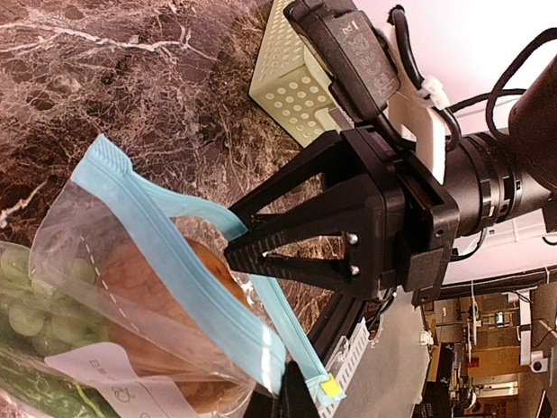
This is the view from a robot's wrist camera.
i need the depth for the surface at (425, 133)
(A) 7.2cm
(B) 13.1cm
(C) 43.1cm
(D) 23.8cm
B
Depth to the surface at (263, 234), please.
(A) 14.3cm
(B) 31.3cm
A
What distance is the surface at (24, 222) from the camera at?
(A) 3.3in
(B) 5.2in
B
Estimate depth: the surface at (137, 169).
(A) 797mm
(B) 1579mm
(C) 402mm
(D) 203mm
D
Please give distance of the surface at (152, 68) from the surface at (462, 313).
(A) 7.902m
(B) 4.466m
B
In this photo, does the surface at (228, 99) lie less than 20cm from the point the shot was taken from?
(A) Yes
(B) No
B
